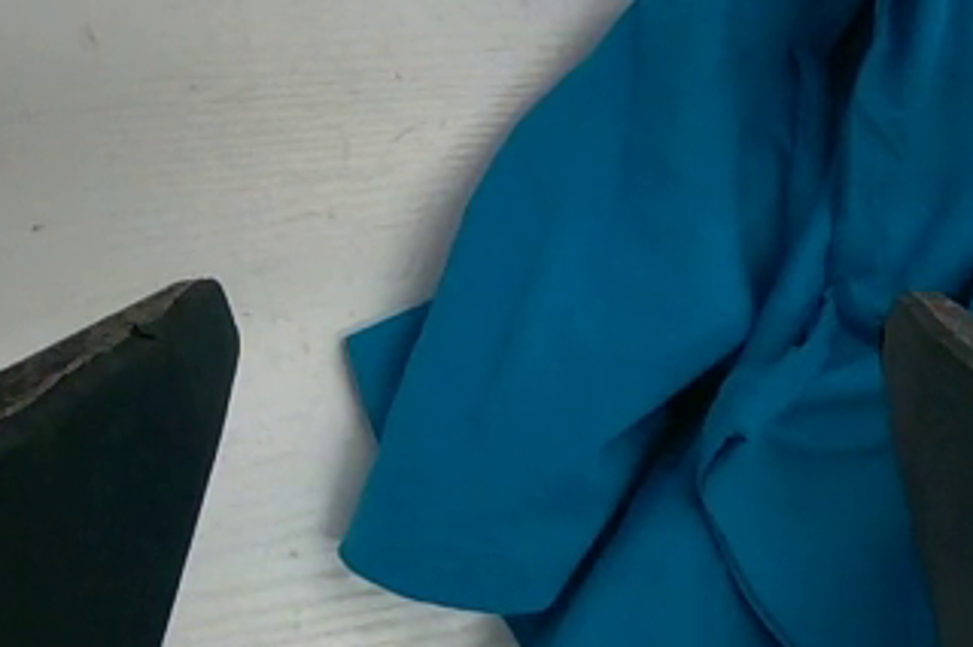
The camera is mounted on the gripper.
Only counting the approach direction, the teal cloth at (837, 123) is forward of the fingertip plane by 6 inches.
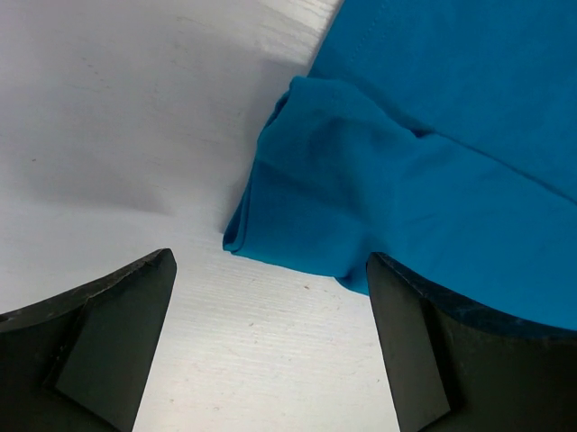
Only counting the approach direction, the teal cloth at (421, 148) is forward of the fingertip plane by 2 inches.
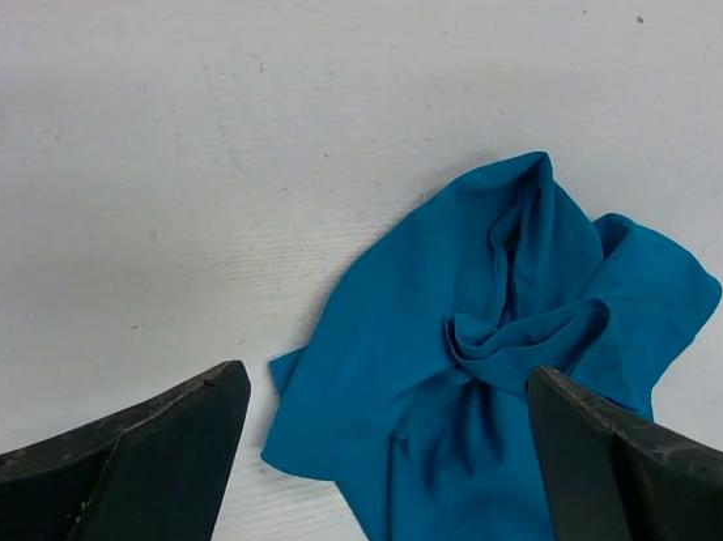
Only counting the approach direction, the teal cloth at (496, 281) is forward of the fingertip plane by 6 inches.
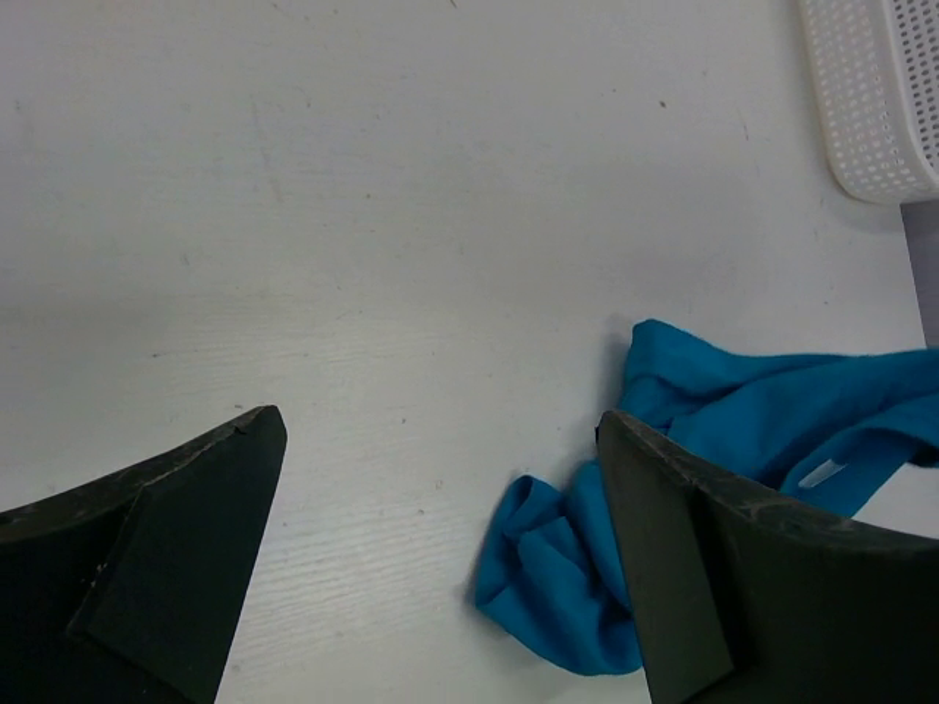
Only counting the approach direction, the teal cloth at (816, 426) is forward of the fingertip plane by 5 inches.
